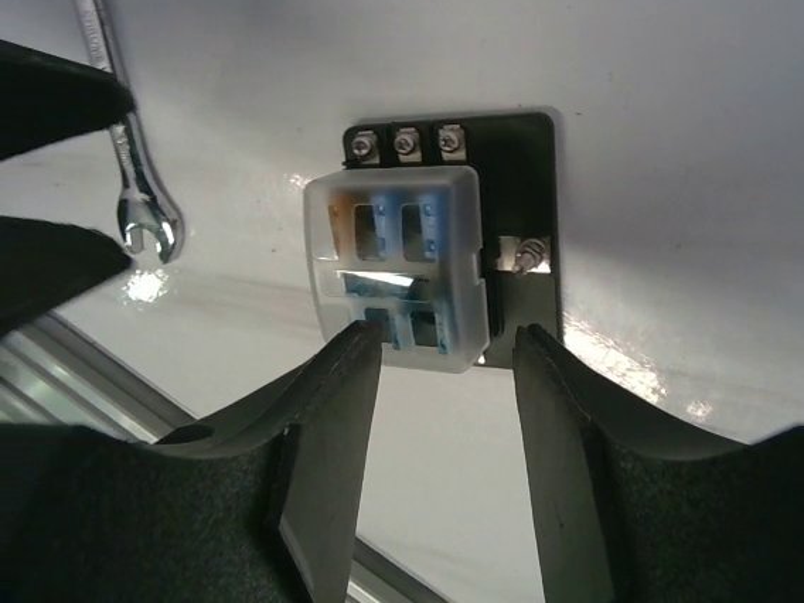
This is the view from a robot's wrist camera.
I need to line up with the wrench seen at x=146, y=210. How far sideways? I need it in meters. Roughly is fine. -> Left 0.12 m
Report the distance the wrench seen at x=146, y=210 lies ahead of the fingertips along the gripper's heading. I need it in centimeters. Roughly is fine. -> Approximately 8 cm
